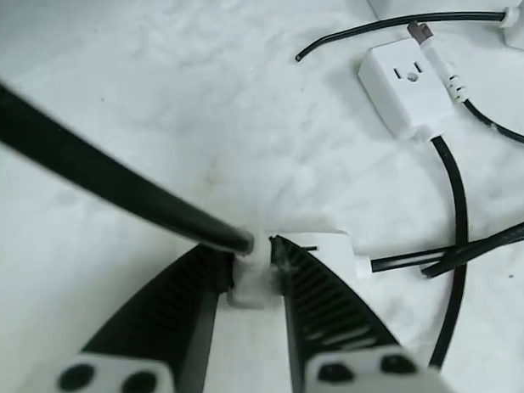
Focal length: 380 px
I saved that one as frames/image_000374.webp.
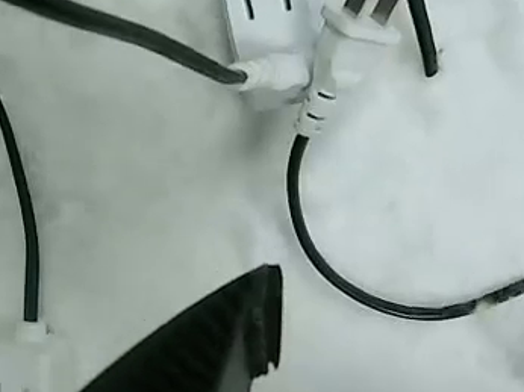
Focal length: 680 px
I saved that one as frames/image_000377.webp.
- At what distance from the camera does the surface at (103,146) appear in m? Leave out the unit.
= 0.252
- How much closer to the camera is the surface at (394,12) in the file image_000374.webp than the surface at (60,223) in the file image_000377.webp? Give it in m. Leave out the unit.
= 0.035
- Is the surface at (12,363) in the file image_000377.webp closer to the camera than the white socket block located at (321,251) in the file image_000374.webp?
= no
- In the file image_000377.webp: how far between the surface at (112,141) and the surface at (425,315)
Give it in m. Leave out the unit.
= 0.127
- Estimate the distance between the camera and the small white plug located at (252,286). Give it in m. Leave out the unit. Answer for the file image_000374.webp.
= 0.129
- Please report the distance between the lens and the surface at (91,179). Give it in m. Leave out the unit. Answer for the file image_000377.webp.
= 0.257
